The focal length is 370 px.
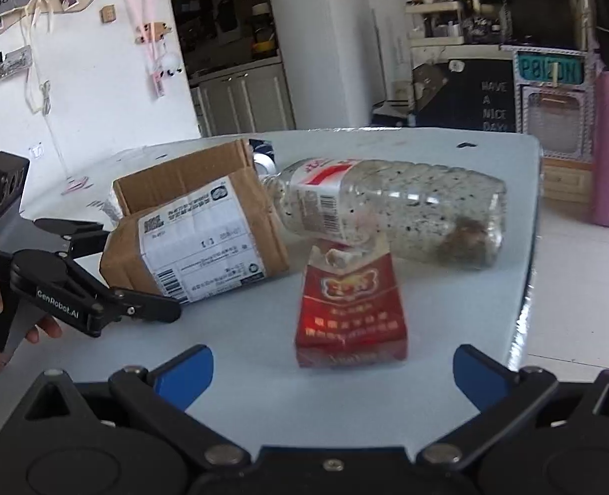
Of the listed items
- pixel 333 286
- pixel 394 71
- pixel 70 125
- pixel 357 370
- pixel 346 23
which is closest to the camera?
pixel 357 370

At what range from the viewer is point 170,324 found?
25.1 cm

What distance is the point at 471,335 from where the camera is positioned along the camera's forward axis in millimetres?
183

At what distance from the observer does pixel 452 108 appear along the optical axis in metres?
1.869

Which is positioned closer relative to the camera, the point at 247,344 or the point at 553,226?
the point at 247,344

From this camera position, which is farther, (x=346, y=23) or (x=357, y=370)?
(x=346, y=23)

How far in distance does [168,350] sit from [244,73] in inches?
103.47

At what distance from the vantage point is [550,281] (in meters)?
1.198

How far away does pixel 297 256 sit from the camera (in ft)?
0.956

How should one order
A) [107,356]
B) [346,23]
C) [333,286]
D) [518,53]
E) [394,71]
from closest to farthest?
[333,286]
[107,356]
[518,53]
[346,23]
[394,71]

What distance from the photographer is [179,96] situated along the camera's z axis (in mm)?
1315

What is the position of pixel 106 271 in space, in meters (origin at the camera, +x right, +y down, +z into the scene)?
(-0.137, 0.016, 0.232)

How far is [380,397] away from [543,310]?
123.3 cm

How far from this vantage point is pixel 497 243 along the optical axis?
22.2 centimetres

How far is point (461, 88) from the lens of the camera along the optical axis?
1.774 m

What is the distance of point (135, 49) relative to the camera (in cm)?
111.4

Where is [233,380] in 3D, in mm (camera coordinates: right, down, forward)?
(-40, 73, 194)

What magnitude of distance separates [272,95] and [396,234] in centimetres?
243.5

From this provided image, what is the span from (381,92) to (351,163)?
2.397 m

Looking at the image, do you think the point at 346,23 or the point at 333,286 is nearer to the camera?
the point at 333,286

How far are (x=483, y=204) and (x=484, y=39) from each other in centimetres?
194.4

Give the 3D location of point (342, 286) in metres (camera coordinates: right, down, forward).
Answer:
(0.021, 0.022, 0.206)

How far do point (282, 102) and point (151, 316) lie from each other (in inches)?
95.00
